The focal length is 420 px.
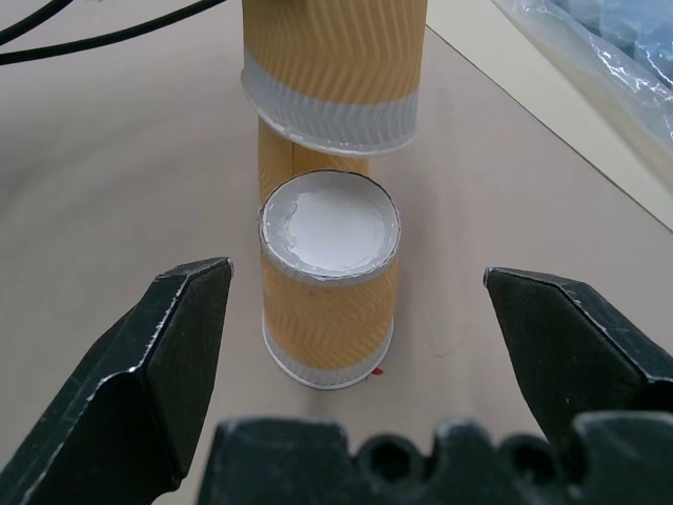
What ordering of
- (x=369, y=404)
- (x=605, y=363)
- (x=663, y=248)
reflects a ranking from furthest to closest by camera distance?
(x=663, y=248) > (x=369, y=404) > (x=605, y=363)

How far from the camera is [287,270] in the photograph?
14.7 cm

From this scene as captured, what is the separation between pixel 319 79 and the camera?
0.135 m

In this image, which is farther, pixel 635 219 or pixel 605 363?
pixel 635 219

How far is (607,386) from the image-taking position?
0.206ft

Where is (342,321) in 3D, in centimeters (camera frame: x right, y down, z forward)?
(0.4, 2.7, 16.2)

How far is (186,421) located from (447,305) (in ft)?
0.622

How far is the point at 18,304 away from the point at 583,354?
26.3 cm

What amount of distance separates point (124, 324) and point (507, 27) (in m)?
0.486

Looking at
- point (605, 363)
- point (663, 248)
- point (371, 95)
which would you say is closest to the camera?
point (605, 363)

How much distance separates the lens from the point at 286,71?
0.454 ft

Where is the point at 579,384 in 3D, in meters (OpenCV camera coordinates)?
(0.041, 0.022, 0.068)

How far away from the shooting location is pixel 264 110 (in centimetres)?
15.8

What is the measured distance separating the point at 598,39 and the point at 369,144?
32.7 cm

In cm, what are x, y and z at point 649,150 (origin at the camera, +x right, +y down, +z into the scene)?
(23.6, -7.5, 30.4)

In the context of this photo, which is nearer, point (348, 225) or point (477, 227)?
point (348, 225)

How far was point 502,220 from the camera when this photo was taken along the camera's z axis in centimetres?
27.7

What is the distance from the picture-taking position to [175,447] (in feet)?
0.213

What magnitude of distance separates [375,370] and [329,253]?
0.092 meters

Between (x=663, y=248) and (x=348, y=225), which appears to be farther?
(x=663, y=248)

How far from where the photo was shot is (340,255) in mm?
148

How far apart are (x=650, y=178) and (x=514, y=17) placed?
223 millimetres

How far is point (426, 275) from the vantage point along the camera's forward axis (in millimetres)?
248
